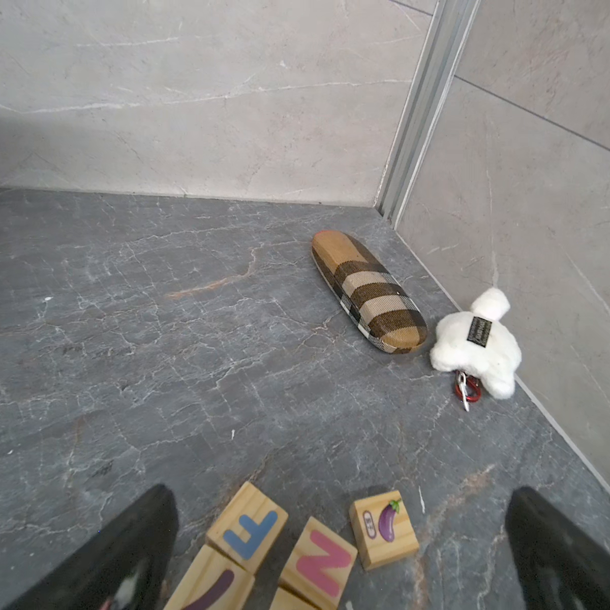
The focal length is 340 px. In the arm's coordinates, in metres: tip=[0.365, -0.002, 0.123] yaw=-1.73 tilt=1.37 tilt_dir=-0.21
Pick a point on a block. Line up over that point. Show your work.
Block: pixel (387, 541)
Spot straight below the gripper: (294, 604)
Error right in the picture ≈ 0.048 m
Error up in the picture ≈ 0.029 m
Picture right, in the arm's axes = (cos(yaw), sin(yaw)) = (cos(-1.73), sin(-1.73)) = (-0.159, -0.987)
Picture up, in the arm's axes = (-sin(yaw), cos(yaw)) = (0.987, -0.159)
Move = error right × picture right + error up × picture up = 0.048 × (-0.159, -0.987) + 0.029 × (0.987, -0.159) = (0.021, -0.052) m
Goal = tip + move = (0.365, -0.002) + (0.021, -0.052) = (0.386, -0.054) m
Distance to move = √(0.021² + (-0.052)²) = 0.056 m
Lined up to begin with (within 0.02 m)? 0.056 ≥ 0.02, so no
